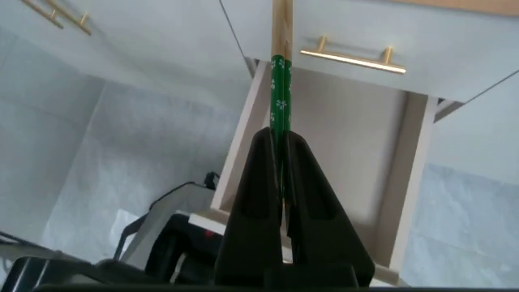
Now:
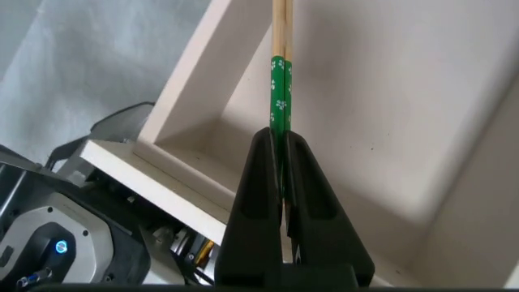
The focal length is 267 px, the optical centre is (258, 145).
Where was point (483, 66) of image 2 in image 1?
[385, 128]
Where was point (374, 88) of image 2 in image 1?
[330, 152]
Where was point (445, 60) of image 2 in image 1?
[365, 129]
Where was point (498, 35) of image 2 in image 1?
[388, 111]
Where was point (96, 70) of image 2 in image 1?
[136, 163]
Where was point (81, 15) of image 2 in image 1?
[119, 125]
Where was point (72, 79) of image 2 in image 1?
[118, 173]
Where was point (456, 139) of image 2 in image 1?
[382, 171]
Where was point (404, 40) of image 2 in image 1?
[340, 122]
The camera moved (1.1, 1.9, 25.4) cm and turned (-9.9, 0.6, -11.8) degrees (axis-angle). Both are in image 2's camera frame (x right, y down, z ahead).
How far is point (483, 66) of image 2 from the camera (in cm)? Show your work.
In image 1: (385, 128)
Lens distortion: small
Without the rotation = (385, 128) rotated by (9.9, -0.6, 11.8) degrees = (389, 108)
Disparity in x = 389 - 483 = -94 px
Pixels from centre = 389 - 258 = 131 px
Depth = (focal length * move right - pixels from centre * move ahead) / disparity = (267 * 1.1 - 131 * 25.4) / (-94) = (293.7 - 3327.4) / (-94) = -3033.7 / (-94) = 32.3 cm
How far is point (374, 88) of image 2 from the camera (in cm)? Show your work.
In image 1: (330, 152)
Lens distortion: small
Without the rotation = (330, 152) rotated by (9.9, -0.6, 11.8) degrees = (329, 120)
Disparity in x = 329 - 374 = -45 px
Pixels from centre = 329 - 258 = 71 px
Depth = (focal length * move right - pixels from centre * move ahead) / disparity = (267 * 1.1 - 71 * 25.4) / (-45) = (293.7 - 1803.4) / (-45) = -1509.7 / (-45) = 33.5 cm
